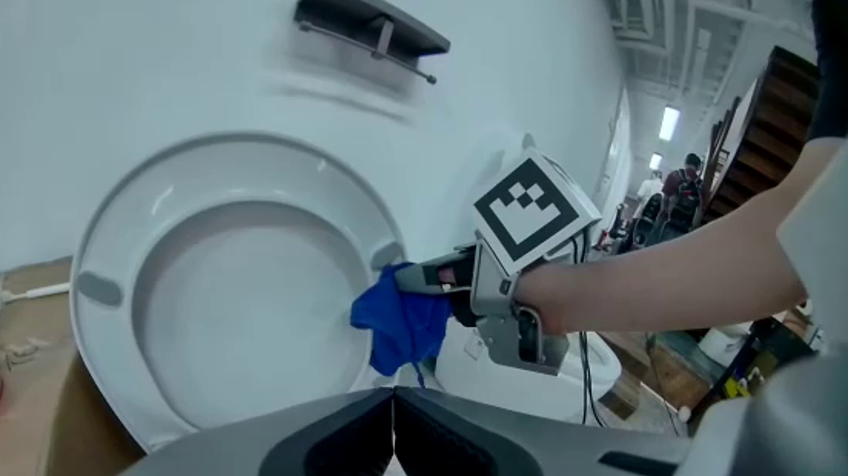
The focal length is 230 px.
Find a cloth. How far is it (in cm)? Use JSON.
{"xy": [406, 324], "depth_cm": 25.8}
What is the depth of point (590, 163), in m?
1.530
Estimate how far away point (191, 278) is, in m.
0.165
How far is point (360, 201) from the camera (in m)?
0.231
